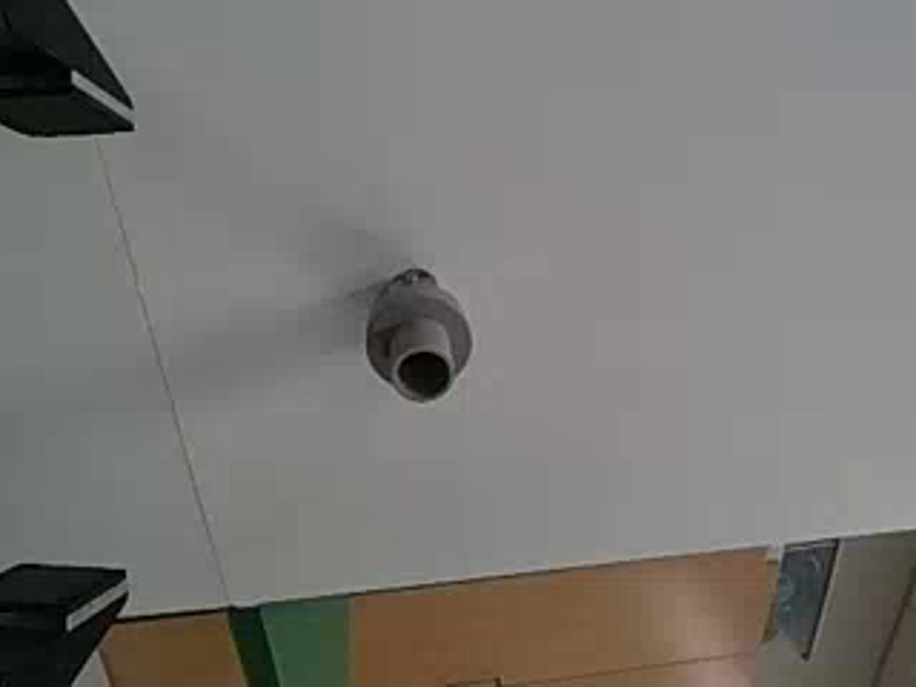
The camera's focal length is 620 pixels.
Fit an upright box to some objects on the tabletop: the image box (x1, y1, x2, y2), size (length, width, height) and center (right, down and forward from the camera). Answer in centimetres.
1. gray metal cylinder: [366, 269, 472, 404]; [6.3, 6.0, 11.4]; [-2.7, -1.3, 40.7] cm

